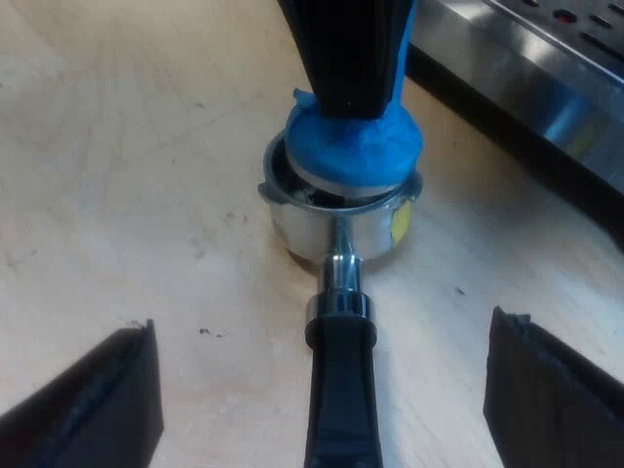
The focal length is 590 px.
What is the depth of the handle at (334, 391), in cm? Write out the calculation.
True size ≈ 2.1 cm
Edge pixels: (311, 391), (374, 391)
Apparent size = 374 − 311 = 63 px
Distance = focal length × true size / apparent size = 590 × 2.1 / 63 = 19.7 cm
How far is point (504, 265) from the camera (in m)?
0.26
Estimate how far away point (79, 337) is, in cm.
22.6
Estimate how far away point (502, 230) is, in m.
0.27
